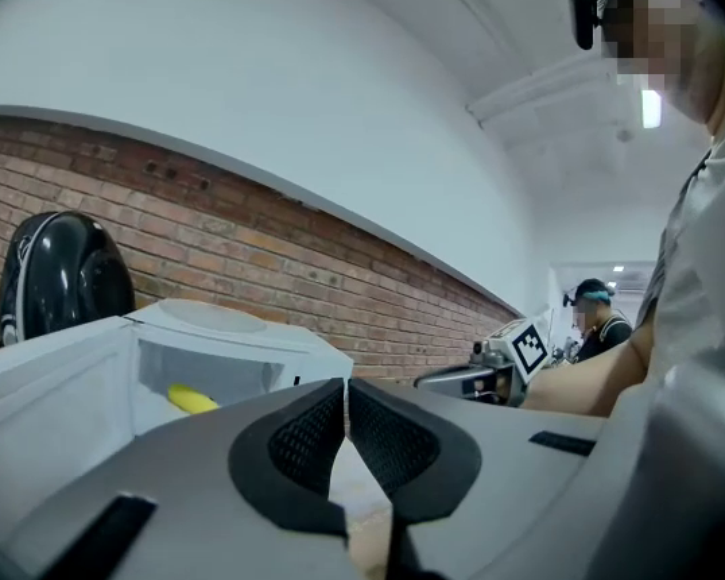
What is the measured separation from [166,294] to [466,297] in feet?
5.133

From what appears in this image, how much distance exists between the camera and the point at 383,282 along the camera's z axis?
886 mm

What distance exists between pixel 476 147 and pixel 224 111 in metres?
1.511

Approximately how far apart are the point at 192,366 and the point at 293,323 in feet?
1.114

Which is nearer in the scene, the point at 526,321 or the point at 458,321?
the point at 526,321

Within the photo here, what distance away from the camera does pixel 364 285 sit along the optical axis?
0.829 metres

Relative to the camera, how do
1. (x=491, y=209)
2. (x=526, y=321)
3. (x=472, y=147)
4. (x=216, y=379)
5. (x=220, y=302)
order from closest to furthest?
(x=526, y=321), (x=216, y=379), (x=220, y=302), (x=472, y=147), (x=491, y=209)

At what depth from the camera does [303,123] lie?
502mm

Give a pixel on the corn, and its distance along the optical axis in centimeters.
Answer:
(192,399), 33.0 centimeters

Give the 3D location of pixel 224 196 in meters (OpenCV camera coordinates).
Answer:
(-0.416, -0.285, 0.502)

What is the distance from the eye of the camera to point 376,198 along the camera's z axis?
677 millimetres

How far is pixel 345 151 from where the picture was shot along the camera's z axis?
23.38 inches

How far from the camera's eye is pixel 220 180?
1.596ft

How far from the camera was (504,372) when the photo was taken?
0.230 m

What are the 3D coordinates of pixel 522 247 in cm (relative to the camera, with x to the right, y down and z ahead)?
(160.6, -40.6, 176.3)

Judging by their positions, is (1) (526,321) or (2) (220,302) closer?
(1) (526,321)

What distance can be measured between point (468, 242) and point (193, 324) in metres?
1.219

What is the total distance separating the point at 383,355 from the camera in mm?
919
